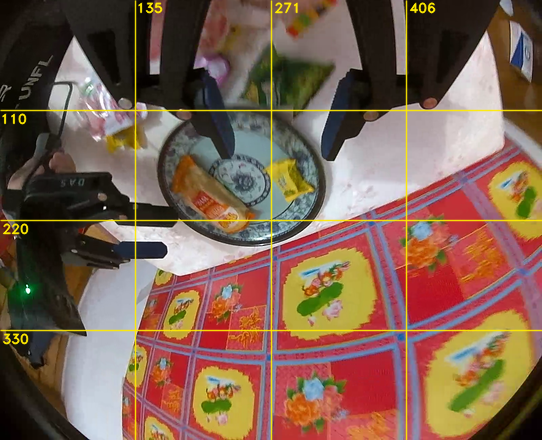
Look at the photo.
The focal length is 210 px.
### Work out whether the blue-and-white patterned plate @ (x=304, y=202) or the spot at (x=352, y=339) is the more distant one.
blue-and-white patterned plate @ (x=304, y=202)

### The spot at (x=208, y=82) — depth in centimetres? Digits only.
6.6

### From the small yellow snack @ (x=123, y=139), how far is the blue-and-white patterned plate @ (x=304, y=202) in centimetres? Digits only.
21.0

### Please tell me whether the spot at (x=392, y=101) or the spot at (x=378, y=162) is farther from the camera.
spot at (x=378, y=162)

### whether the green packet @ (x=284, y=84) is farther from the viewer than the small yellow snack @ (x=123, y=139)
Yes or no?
no

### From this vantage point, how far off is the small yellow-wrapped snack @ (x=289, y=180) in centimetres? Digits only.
19.2

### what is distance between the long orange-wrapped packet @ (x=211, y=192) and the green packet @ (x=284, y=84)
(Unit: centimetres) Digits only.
12.4

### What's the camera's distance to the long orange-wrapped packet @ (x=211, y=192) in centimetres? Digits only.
19.8

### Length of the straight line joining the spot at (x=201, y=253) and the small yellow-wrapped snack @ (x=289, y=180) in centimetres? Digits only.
20.4

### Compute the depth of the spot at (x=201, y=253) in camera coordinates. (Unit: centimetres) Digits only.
31.1

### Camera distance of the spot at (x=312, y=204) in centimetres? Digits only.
21.5

